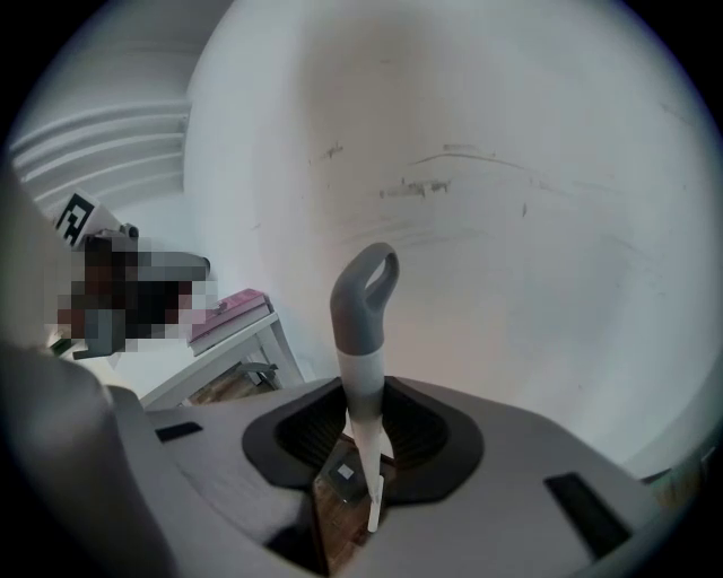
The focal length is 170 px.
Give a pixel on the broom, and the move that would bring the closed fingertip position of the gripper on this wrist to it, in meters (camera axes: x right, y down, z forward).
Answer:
(362,362), offset (0.006, -0.017, -0.024)

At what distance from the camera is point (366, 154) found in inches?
7.28

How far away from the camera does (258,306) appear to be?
1.496ft

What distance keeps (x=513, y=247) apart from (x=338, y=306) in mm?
191

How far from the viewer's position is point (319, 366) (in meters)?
0.479

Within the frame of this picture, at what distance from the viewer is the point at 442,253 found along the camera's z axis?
0.190 metres

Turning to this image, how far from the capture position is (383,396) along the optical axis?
9.3cm

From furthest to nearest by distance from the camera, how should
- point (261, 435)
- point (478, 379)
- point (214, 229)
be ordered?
point (214, 229) > point (478, 379) > point (261, 435)

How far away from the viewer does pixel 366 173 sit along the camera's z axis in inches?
7.72

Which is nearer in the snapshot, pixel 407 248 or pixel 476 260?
pixel 476 260

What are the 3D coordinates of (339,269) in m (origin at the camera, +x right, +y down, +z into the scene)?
(-0.041, -0.037, 0.285)

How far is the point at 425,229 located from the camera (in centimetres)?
19.0

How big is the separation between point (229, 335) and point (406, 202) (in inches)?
20.19

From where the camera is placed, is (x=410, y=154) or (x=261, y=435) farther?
(x=410, y=154)

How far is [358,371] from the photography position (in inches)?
3.29

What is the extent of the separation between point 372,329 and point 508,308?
0.192 meters

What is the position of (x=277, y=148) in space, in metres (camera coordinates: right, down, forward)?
(-0.166, -0.274, 0.249)

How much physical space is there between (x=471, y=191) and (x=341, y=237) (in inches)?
7.30
